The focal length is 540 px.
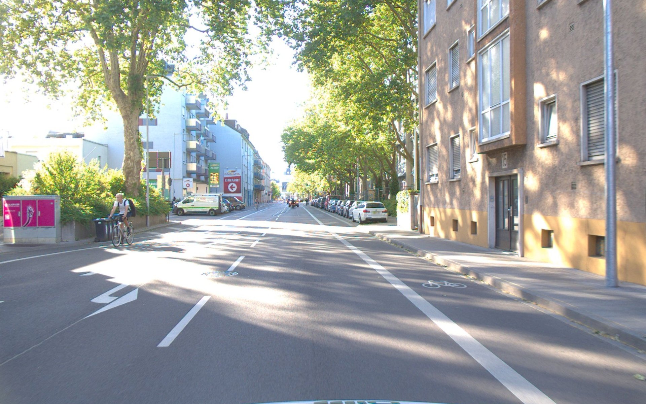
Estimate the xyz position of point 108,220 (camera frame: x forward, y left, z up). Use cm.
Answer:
(2313, 936, -88)

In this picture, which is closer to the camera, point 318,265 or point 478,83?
point 318,265

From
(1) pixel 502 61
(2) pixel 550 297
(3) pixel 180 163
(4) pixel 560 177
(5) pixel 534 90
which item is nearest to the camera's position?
(2) pixel 550 297

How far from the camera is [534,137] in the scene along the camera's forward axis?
12562 millimetres

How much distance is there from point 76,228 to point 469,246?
15976 millimetres

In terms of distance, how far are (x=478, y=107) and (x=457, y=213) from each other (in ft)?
14.0

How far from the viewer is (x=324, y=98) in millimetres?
48085

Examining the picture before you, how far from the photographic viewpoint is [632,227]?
29.5ft

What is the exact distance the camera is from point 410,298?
834 cm

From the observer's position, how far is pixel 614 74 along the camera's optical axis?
9.62 meters

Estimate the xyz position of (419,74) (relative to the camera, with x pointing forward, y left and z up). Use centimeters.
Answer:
(2301, -387, 500)

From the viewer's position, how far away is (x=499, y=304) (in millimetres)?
7737

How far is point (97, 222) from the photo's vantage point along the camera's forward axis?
81.0 ft

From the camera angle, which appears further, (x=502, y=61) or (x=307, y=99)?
(x=307, y=99)

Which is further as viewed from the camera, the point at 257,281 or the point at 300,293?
the point at 257,281

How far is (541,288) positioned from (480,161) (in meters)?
8.21

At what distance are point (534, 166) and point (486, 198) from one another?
315 centimetres

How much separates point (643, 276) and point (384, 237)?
1321 centimetres

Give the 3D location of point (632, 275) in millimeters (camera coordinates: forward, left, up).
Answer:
(8955, -5014, -1211)

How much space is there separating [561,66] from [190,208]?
46.4m

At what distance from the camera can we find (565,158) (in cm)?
1117

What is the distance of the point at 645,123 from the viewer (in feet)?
28.3

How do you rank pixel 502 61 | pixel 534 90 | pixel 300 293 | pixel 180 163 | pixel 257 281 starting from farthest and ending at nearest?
pixel 180 163, pixel 502 61, pixel 534 90, pixel 257 281, pixel 300 293
